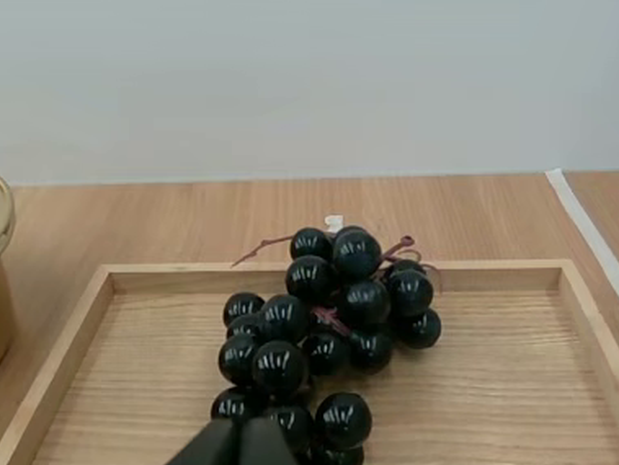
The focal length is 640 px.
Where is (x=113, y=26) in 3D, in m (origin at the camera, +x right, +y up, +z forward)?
(-0.130, 0.137, 0.431)

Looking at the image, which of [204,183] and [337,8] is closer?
[337,8]

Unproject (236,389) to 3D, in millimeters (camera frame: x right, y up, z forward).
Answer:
(-28, -61, 241)

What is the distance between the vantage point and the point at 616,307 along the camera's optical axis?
1.092ft

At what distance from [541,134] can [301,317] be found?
0.944 feet

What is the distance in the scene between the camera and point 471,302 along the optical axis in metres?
0.330

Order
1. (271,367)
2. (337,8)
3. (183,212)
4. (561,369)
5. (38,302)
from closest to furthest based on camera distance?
(271,367)
(561,369)
(38,302)
(337,8)
(183,212)

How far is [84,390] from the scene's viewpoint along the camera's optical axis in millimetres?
290

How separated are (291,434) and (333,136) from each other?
0.285 m

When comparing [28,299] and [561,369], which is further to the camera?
[28,299]

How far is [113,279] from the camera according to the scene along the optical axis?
34.9cm

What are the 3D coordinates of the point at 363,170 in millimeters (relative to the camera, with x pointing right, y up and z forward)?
(40, 46, 477)

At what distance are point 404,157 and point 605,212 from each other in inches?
5.62

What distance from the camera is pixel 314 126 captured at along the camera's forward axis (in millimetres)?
461

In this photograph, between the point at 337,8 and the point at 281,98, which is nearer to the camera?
the point at 337,8

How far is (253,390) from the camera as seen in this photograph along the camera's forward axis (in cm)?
23.5

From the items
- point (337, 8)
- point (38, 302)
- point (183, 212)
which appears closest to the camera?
point (38, 302)

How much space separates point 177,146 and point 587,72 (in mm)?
292

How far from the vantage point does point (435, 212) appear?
1.406 feet

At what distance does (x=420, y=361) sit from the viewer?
0.295m

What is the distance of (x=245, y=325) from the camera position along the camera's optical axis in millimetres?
263

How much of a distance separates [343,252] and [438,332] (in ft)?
0.197

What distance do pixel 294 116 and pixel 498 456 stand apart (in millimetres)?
286
